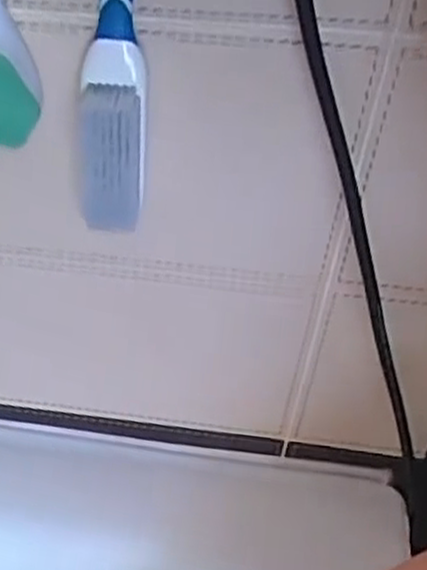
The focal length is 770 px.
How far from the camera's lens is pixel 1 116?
422 millimetres

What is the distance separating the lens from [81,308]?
1.733 feet

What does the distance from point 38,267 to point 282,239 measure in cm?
16.3

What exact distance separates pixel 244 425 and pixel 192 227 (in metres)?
0.163

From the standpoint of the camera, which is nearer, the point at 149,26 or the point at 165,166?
the point at 149,26

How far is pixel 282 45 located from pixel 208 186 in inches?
4.37

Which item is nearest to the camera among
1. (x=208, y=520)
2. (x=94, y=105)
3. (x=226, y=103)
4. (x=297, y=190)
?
(x=94, y=105)

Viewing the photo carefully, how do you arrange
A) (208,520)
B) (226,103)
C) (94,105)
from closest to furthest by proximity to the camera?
(94,105), (226,103), (208,520)

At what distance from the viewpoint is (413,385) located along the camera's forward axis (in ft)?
1.786

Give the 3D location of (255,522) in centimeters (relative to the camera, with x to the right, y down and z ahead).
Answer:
(3.3, 17.8, 56.8)

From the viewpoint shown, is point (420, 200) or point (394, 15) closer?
point (394, 15)

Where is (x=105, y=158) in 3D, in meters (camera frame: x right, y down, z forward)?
(-0.057, -0.064, 0.416)

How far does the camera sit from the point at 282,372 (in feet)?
1.839

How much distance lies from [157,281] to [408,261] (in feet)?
0.498

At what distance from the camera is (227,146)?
0.483m

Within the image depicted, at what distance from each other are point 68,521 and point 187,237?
22.6 cm

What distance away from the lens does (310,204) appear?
0.519m

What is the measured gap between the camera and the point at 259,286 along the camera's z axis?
509 millimetres

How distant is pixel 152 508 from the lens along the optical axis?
1.859 ft

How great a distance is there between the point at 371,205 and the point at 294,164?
0.055 meters

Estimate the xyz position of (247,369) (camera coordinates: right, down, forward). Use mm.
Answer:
(24, 61, 559)

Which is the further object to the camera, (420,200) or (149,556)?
(149,556)

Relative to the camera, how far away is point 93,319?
1.755ft
